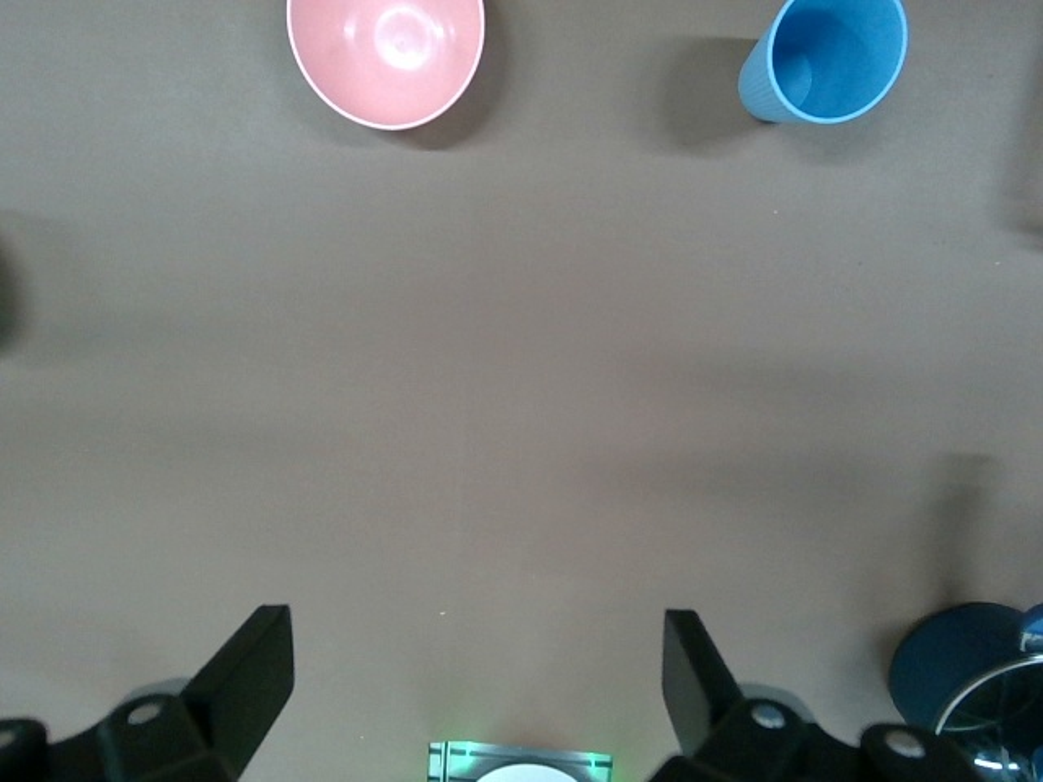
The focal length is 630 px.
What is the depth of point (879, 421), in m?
0.550
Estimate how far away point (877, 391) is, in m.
0.542
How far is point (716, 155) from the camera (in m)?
0.492
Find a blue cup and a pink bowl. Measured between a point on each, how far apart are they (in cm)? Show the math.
Blue cup: pixel (827, 61), depth ≈ 44.8 cm
Pink bowl: pixel (388, 64), depth ≈ 46.8 cm
Offset in the image plane ≈ 31.9 cm
Depth offset = 46.8 - 44.8 = 2.0 cm
Total distance = √(offset in the image plane² + depth offset²) = √(31.9² + 2.0²) = 32.0 cm
